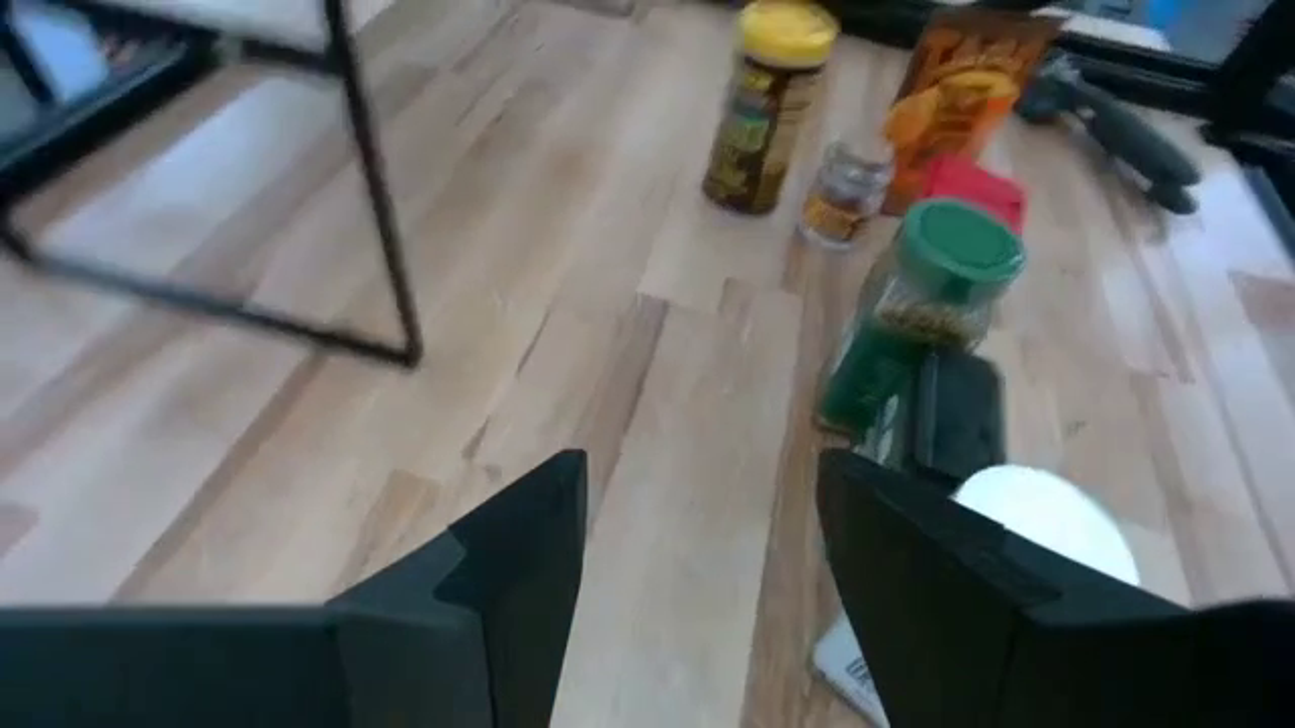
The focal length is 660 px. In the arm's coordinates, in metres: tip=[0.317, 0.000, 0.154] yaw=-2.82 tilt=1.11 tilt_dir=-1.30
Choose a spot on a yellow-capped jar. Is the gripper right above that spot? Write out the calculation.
Yellow-capped jar: at (775, 92)
Spot straight below the gripper: below the picture
Offset right in the picture ≈ 0.057 m
Offset up in the picture ≈ 0.273 m
Picture right, in the arm's axes = (cos(yaw), sin(yaw)) = (cos(-2.82), sin(-2.82)) = (-0.949, -0.316)
Picture up, in the arm's axes = (-sin(yaw), cos(yaw)) = (0.316, -0.949)
Move = offset right × picture right + offset up × picture up = 0.057 × (-0.949, -0.316) + 0.273 × (0.316, -0.949) = (0.032, -0.277) m
New position = tip + move = (0.317, 0.000) + (0.032, -0.277) = (0.349, -0.277) m
Length of the move = √(0.032² + (-0.277)²) = 0.279 m
Lined up (within 0.02 m)? 0.279 ≥ 0.02, so no
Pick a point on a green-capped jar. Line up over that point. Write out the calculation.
Green-capped jar: at (952, 263)
Spot straight below the gripper: below the picture
Offset right in the picture ≈ 0.095 m
Offset up in the picture ≈ 0.118 m
Picture right, in the arm's axes = (cos(yaw), sin(yaw)) = (cos(-2.82), sin(-2.82)) = (-0.949, -0.316)
Picture up, in the arm's axes = (-sin(yaw), cos(yaw)) = (0.316, -0.949)
Move = offset right × picture right + offset up × picture up = 0.095 × (-0.949, -0.316) + 0.118 × (0.316, -0.949) = (-0.053, -0.142) m
New position = tip + move = (0.317, 0.000) + (-0.053, -0.142) = (0.264, -0.142) m
Length of the move = √((-0.053)² + (-0.142)²) = 0.152 m
Lined up before moving (within 0.02 m)? 0.152 ≥ 0.02, so no
